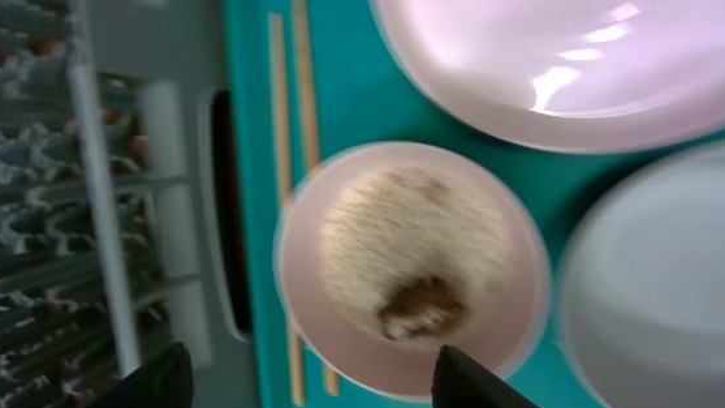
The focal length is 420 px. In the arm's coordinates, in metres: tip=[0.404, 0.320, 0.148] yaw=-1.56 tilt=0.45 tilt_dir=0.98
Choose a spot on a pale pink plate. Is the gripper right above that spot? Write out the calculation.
Pale pink plate: at (391, 369)
Going straight down, the gripper lands at: (408, 238)
Offset right in the picture ≈ -0.003 m
Offset up in the picture ≈ -0.064 m
Picture right, in the arm's axes = (cos(yaw), sin(yaw)) = (cos(-1.56), sin(-1.56)) = (0.011, -1.000)
Picture up, in the arm's axes = (-sin(yaw), cos(yaw)) = (1.000, 0.011)
Move = offset right * picture right + offset up * picture up = -0.003 * (0.011, -1.000) + (-0.064) * (1.000, 0.011) = (-0.064, 0.002) m
Target = tip + move = (0.404, 0.320) + (-0.064, 0.002) = (0.340, 0.322) m
Distance to move = sqrt((-0.064)^2 + 0.002^2) = 0.064 m
Lined up (within 0.02 m)? 0.064 >= 0.02, so no
